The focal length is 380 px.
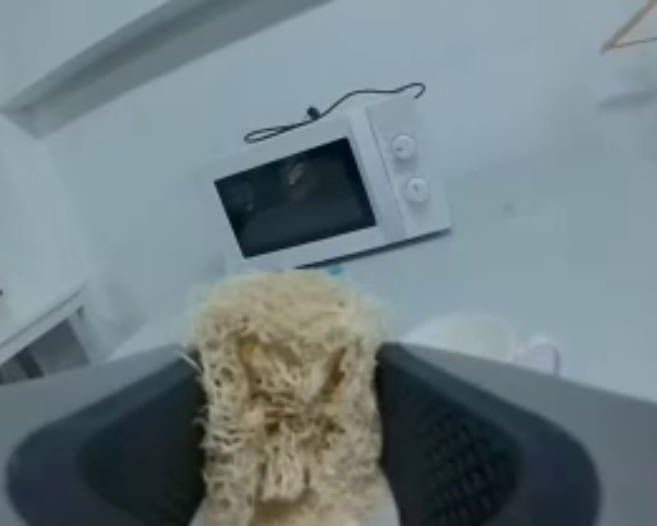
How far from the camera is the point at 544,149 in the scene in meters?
0.98

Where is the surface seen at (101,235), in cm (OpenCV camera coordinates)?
(-87.3, -7.2, 133.8)

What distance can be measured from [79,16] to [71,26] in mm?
45

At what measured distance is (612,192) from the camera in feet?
1.77

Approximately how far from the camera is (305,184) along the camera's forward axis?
640 mm

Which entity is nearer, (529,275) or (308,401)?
(308,401)

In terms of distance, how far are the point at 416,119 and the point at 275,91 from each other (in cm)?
61.6

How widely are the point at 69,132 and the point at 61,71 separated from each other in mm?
257

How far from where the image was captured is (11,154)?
3.666 feet

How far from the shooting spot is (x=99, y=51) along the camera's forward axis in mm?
962

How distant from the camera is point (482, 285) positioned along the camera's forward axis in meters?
0.48

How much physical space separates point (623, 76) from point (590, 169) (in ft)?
1.73

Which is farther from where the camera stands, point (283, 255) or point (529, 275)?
point (283, 255)

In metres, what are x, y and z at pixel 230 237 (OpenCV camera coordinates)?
(-0.184, -0.043, 0.705)

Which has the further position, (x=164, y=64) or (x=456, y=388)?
(x=164, y=64)

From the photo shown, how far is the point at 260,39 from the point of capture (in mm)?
961

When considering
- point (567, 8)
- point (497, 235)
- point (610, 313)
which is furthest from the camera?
point (567, 8)

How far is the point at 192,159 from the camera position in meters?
1.15

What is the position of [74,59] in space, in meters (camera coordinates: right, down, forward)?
(-0.824, -0.615, 0.939)

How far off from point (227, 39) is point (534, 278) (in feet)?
3.36

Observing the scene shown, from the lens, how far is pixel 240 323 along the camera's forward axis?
0.332 feet

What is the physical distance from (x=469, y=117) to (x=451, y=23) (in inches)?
10.44

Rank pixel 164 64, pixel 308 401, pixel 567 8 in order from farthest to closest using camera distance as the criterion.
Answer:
pixel 164 64 → pixel 567 8 → pixel 308 401
